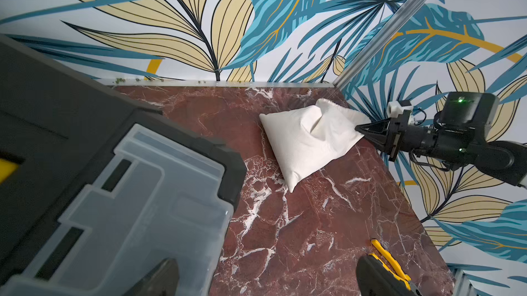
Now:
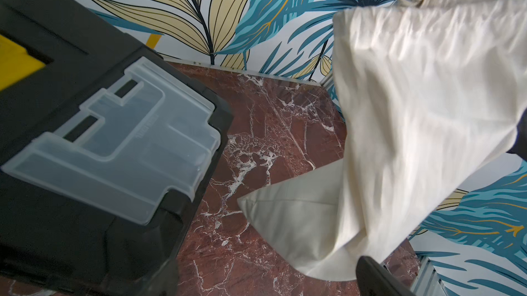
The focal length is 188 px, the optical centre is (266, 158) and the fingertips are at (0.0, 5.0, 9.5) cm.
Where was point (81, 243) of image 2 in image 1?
out of view
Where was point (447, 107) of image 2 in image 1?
out of view
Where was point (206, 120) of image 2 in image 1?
[215, 192]
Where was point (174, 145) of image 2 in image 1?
[179, 241]
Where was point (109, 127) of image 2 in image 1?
[98, 237]
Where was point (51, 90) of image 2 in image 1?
[22, 204]
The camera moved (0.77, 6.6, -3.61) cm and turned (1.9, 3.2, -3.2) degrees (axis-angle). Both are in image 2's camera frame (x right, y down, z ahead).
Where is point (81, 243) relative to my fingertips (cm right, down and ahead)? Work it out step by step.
Match in image 1: out of view, so can't triangulate
Estimated depth: about 11.4 cm
Right of the camera: about -11.2 cm
Down from the camera: about 4.8 cm
Offset = (right, down, depth) - fingertips = (-11.2, 4.8, 11.4) - (0.0, 5.0, 9.5) = (-11.2, -0.2, 1.9) cm
Is that point where the fingertips would close? no
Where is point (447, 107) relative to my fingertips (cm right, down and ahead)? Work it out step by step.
Match in image 1: out of view, so can't triangulate
Estimated depth: about 11.3 cm
Right of the camera: about 10.9 cm
Down from the camera: about -2.9 cm
Offset = (right, down, depth) - fingertips = (10.9, -2.9, 11.3) - (0.0, 5.0, 9.5) = (10.9, -7.9, 1.8) cm
Is that point where the fingertips would close? no
